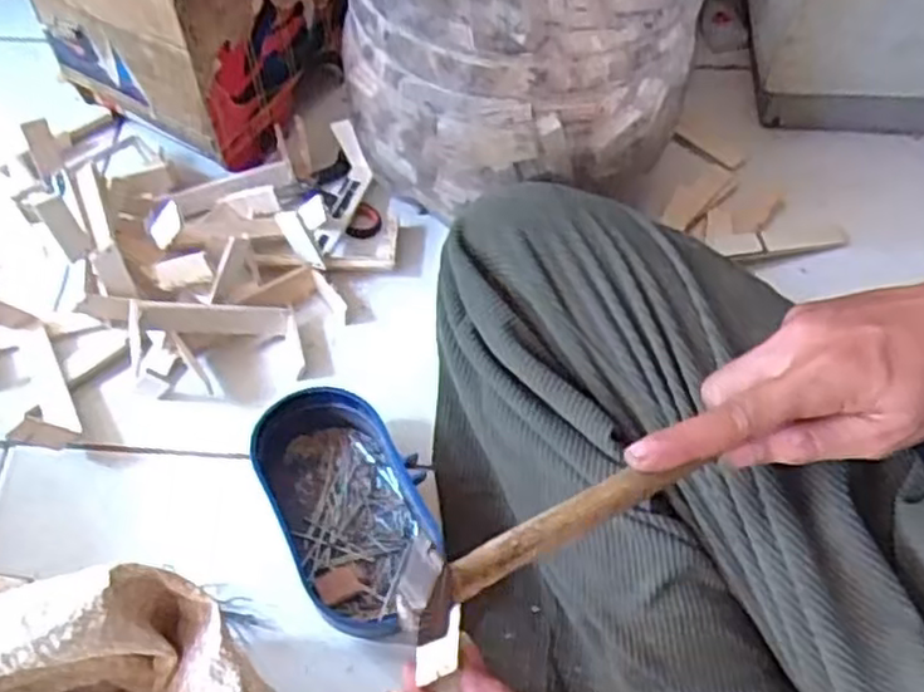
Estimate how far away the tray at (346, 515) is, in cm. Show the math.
Edge pixels: (287, 395), (404, 631)
True size ≈ 16.2 cm
Apparent size = √((404 − 287)² + (631 − 395)²) = 263 px
Focal length ≈ 870 px
Depth = focal length × true size ÷ apparent size = 870 × 16.2 ÷ 263 = 53.6 cm
